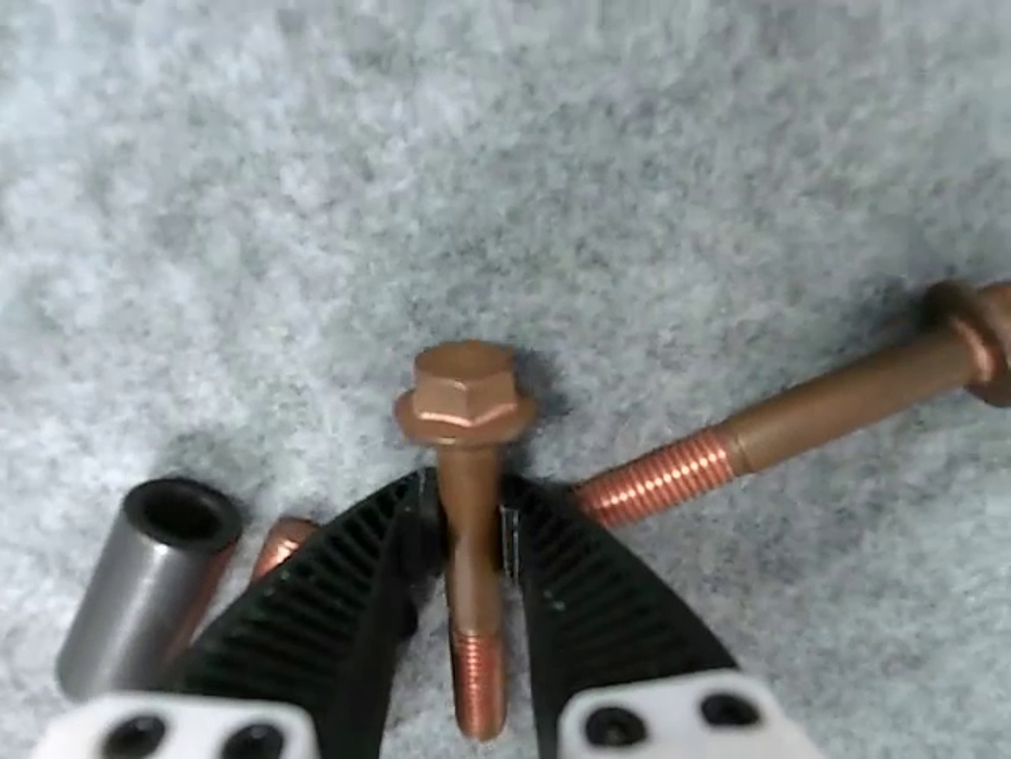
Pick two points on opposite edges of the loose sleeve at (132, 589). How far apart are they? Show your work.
True size ~ 1.7 cm
Edges: (94, 573), (200, 617)
Apparent size = sqrt((200 - 94)**2 + (617 - 573)**2) = 115 px
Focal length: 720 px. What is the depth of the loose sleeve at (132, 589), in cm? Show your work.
Distance = focal length * true size / apparent size = 720 * 1.7 / 115 = 10.6 cm
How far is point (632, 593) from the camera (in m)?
0.093
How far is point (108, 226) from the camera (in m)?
0.098
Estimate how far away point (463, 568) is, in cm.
11.0
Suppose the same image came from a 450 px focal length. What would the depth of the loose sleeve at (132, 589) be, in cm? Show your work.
Distance = focal length * true size / apparent size = 450 * 1.7 / 115 = 6.7 cm
